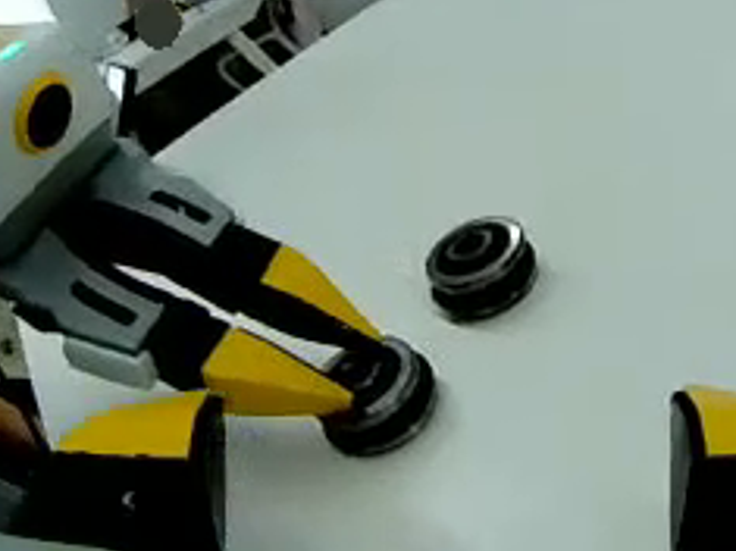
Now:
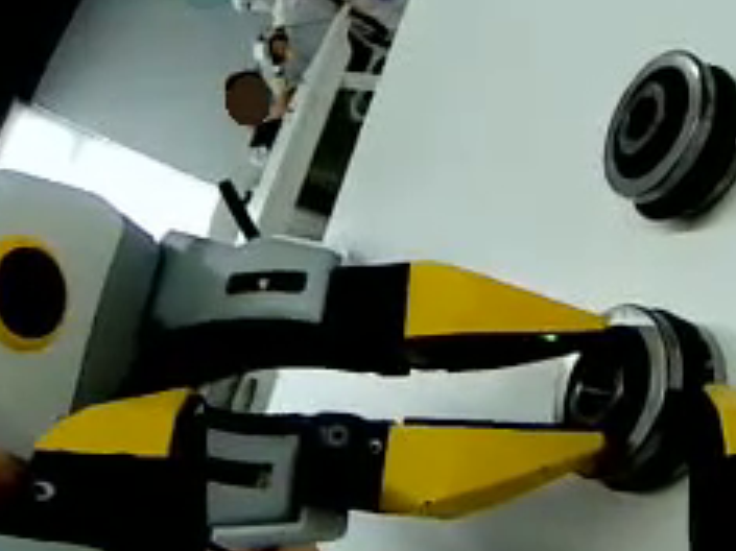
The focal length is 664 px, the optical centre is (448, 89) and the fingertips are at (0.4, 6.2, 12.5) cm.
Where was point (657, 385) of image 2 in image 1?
[400, 389]
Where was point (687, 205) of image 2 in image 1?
[464, 308]
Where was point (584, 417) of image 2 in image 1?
[344, 383]
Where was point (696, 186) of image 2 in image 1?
[476, 301]
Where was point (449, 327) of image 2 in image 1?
[289, 290]
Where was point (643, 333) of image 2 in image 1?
[401, 356]
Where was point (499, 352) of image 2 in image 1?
[304, 323]
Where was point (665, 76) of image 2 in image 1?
[497, 230]
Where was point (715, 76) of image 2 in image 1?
[526, 250]
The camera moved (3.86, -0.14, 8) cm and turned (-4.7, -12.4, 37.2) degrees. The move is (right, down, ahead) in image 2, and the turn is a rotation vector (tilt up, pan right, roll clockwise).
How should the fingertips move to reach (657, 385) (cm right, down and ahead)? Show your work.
In image 1: (400, 389)
Lens distortion: significant, but it mostly cancels in the depth
Corrected for the turn = (400, 389) rotated by (4.7, 12.4, -37.2) degrees = (710, 262)
Disparity in y = 262 - 385 = -123 px
Pixels from centre = 262 - 89 = 173 px
Depth = (focal length * move down - pixels from centre * move ahead) / disparity = (664 * (-0.14) - 173 * 8) / (-123) = (-92.96 - 1384) / (-123) = -1476.96 / (-123) = 12.0 cm
Right of the camera ≈ 4.2 cm
Down from the camera ≈ 6.0 cm
From the fingertips = (right, down, depth) - fingertips = (4.2, 6.0, 12.0) - (0.4, 6.2, 12.5) = (3.8, -0.2, -0.5) cm
Would closing now pinch that exact spot? maybe
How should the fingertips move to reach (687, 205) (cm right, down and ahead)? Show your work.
In image 1: (464, 308)
Lens distortion: too large to triangulate
Depth by eye ≈ 15.6 cm
Right of the camera ≈ 5.9 cm
Down from the camera ≈ 2.9 cm
From the fingertips = (right, down, depth) - fingertips = (5.9, 2.9, 15.6) - (0.4, 6.2, 12.5) = (5.5, -3.3, 3.1) cm
Would closing now pinch that exact spot? no
